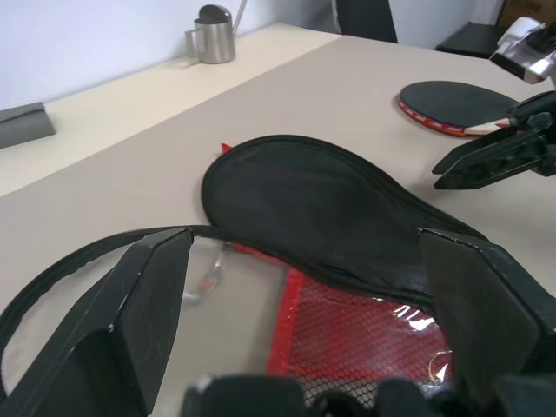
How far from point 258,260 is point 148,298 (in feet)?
0.732

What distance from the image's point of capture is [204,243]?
30.8cm

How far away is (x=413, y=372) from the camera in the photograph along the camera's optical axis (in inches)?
8.17

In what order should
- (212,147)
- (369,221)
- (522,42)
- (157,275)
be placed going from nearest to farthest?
(157,275) < (522,42) < (369,221) < (212,147)

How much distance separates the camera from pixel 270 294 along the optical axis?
26.3cm

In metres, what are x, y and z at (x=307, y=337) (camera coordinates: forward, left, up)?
(0.227, -0.020, -0.086)

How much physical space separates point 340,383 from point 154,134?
0.394m

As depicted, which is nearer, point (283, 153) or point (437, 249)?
point (437, 249)

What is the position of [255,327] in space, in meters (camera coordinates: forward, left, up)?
(0.240, 0.015, -0.084)

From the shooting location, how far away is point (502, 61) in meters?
0.240

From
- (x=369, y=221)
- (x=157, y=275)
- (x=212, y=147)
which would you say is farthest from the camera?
(x=212, y=147)

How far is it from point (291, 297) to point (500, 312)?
7.61 inches

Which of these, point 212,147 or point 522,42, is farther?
point 212,147

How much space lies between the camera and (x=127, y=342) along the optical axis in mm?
61

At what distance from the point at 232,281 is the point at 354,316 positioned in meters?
0.099

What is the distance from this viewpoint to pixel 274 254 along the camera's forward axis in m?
0.285

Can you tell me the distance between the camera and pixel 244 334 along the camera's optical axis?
0.776 feet

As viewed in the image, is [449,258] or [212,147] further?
[212,147]

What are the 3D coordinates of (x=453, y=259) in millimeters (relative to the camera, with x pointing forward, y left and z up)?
(84, -44, -13)

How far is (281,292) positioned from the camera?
26.4 centimetres

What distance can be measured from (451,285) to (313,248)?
0.204 meters

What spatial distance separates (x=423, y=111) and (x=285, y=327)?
39.7 cm

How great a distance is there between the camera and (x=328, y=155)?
0.387 meters
